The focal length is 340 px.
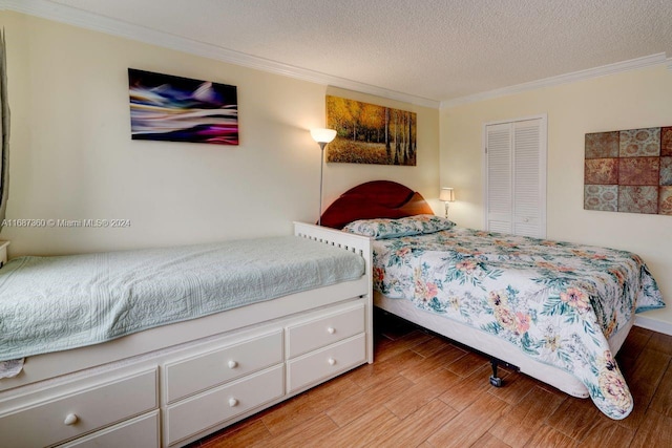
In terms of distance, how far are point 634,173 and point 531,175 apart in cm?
85

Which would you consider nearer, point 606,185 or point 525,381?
point 525,381

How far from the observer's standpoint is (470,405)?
77.3 inches

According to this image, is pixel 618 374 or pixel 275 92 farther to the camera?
pixel 275 92

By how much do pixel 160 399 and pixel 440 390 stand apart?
1572mm

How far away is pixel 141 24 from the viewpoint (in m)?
2.24

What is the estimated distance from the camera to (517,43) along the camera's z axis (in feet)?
8.25

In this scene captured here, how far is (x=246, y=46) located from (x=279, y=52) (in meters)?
0.26

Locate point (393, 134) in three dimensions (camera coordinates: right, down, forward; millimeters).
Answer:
(648, -1011, 3846)

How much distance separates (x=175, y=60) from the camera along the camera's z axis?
247 cm

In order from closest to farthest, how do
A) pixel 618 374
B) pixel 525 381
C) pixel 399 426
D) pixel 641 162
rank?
pixel 618 374 → pixel 399 426 → pixel 525 381 → pixel 641 162

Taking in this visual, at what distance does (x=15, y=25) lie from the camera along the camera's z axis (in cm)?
197

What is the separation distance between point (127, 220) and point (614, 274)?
315 centimetres

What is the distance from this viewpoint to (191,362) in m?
1.65

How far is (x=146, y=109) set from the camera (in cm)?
234

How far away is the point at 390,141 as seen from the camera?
381 cm

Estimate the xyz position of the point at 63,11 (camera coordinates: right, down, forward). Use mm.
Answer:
(-1645, -1287, 2049)

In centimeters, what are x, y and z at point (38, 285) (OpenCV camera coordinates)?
(-131, 27, 149)

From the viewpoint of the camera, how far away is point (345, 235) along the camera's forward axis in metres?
2.43

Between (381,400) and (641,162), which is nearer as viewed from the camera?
(381,400)

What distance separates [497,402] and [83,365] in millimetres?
2120

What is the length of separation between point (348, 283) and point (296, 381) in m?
0.66

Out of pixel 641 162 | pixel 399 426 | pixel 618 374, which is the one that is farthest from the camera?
pixel 641 162
